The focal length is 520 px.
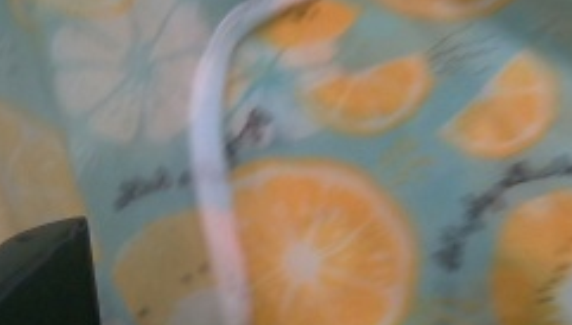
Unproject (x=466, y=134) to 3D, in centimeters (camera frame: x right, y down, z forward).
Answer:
(4.5, -0.7, 12.8)

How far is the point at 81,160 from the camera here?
0.13 m

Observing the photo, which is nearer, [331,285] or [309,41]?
[331,285]

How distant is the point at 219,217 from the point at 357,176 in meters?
0.03

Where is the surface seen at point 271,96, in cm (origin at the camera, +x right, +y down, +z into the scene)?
(-0.3, -1.7, 13.5)

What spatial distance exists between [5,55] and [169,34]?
0.04 meters

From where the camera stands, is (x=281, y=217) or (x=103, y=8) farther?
(x=103, y=8)

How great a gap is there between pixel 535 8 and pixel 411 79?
4.1 centimetres

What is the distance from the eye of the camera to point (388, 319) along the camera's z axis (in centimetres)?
11.2

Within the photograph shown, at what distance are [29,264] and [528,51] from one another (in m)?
0.13

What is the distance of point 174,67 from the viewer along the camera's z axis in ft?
0.46

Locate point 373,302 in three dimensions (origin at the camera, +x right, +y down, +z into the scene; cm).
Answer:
(2.0, 3.2, 11.3)

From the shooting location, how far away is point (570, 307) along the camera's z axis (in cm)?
11.1

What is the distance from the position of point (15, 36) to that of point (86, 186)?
0.05 metres

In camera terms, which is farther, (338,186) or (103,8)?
(103,8)

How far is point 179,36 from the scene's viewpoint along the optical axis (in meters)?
0.14

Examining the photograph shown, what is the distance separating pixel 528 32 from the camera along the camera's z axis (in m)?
0.14

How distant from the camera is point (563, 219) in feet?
0.39

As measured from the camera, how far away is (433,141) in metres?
0.13

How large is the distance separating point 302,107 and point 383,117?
2.1cm

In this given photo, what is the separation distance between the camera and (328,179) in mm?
125
